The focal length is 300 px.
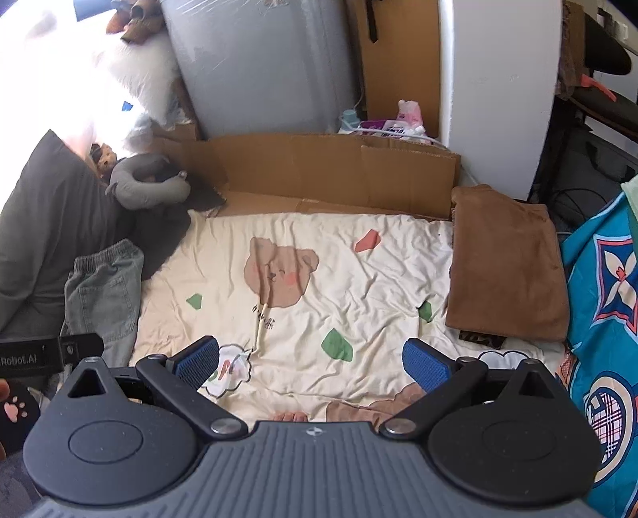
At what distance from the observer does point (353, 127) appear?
73.8 centimetres

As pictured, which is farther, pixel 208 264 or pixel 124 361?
pixel 208 264

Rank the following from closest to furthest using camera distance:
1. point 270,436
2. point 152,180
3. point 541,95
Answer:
1. point 270,436
2. point 541,95
3. point 152,180

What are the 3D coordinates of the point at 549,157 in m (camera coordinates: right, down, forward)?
(0.671, -0.341, 0.630)

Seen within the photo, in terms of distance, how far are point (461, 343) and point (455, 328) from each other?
0.113ft

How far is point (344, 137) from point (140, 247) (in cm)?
64.6

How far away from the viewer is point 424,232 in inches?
27.64

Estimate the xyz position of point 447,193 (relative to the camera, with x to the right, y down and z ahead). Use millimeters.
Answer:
(308, -195, 660)

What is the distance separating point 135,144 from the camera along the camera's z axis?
0.817 m

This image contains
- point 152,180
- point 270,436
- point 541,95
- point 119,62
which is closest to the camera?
point 270,436

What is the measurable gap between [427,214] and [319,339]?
43.5cm

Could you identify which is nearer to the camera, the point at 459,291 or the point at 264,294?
the point at 459,291

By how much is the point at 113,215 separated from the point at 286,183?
1.869ft

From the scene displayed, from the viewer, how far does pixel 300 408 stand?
1.693ft

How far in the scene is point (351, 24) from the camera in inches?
27.50

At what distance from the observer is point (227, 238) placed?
81.3 centimetres

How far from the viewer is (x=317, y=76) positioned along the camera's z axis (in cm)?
64.9

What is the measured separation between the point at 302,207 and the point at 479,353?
2.058 ft

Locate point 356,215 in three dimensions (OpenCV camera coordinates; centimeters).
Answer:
(9.6, -15.8, 79.3)

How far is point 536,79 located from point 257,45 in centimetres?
65.7

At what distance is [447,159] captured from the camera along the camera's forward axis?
0.577 metres

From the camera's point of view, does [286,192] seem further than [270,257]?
Yes

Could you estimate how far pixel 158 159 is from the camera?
889mm
